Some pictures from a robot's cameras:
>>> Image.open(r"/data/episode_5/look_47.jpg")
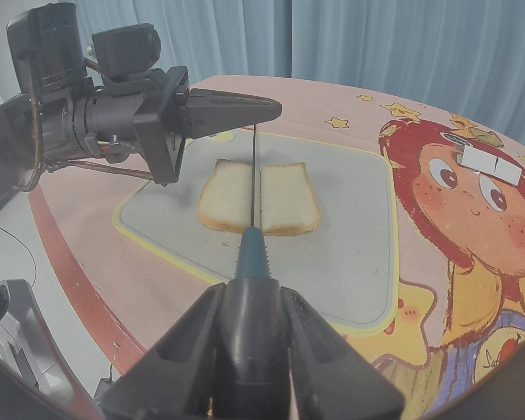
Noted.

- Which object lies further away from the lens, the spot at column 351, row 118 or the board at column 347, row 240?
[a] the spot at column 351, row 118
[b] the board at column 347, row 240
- a
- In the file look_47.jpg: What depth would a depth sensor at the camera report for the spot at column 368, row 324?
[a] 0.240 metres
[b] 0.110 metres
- b
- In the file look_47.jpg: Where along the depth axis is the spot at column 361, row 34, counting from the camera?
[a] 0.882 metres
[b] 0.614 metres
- b
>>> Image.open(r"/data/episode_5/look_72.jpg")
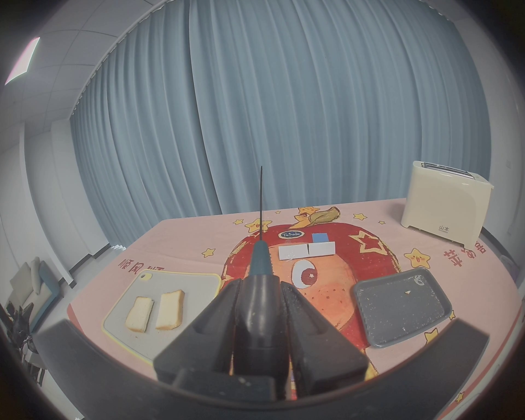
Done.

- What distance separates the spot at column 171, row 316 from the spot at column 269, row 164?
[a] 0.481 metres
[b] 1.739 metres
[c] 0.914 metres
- c
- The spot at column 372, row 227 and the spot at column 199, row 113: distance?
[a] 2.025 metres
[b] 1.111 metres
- b
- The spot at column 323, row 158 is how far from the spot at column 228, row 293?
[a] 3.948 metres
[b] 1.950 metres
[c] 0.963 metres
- c
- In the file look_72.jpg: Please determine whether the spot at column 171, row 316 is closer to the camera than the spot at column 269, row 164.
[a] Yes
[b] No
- a
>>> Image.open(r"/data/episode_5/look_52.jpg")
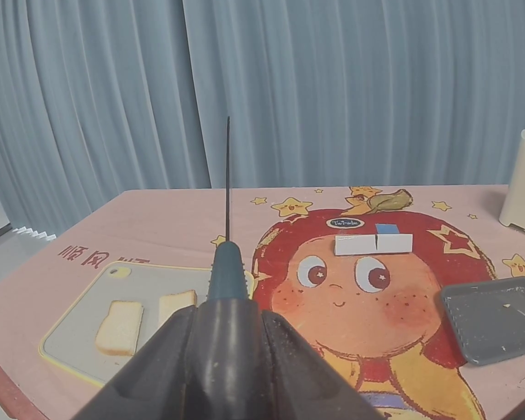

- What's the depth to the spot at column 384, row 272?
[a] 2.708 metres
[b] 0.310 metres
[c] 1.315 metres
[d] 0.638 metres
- b
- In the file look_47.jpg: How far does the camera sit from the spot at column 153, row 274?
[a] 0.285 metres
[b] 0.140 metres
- b
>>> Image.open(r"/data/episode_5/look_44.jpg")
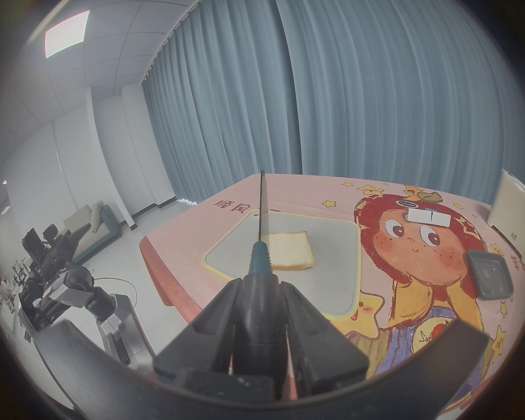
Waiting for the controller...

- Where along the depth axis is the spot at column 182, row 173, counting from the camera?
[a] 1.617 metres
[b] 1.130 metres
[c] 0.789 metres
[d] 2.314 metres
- d
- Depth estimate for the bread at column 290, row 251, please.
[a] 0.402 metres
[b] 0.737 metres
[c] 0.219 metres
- c
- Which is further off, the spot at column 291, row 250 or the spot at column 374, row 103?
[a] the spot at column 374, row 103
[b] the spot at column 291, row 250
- a
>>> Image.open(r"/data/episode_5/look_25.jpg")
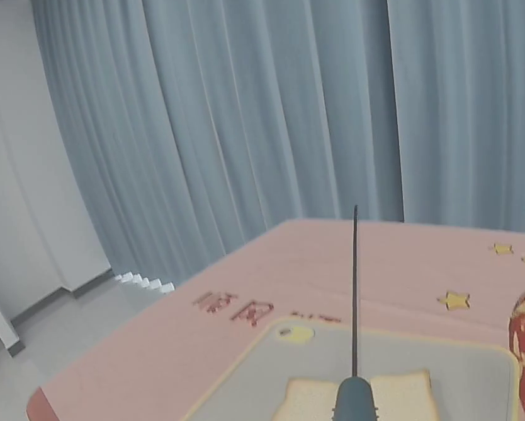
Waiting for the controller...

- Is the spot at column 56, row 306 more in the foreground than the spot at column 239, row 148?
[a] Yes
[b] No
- b
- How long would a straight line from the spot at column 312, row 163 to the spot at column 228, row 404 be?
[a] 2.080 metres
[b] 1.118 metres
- b
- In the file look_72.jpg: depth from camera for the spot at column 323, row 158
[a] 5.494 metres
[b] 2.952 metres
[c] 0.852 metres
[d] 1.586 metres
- c
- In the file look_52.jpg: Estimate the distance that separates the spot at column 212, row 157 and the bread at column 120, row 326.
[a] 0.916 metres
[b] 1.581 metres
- a
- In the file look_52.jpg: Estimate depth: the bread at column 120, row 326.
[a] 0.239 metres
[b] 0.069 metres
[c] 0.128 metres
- a
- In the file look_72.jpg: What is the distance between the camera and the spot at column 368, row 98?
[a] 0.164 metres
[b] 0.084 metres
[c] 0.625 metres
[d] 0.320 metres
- c
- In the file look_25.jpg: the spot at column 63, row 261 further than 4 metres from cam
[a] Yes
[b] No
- b
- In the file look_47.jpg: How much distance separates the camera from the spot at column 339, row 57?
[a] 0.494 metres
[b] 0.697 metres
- b
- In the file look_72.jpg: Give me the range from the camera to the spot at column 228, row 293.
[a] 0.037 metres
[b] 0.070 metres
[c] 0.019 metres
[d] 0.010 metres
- b
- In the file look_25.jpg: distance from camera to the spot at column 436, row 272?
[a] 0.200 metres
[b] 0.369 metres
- b
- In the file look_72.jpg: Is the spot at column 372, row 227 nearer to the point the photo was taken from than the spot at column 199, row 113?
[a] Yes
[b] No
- a
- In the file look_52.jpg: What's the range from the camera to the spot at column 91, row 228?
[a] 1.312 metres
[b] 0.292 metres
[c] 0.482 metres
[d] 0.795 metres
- c
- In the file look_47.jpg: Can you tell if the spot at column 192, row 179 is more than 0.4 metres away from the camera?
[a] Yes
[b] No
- b
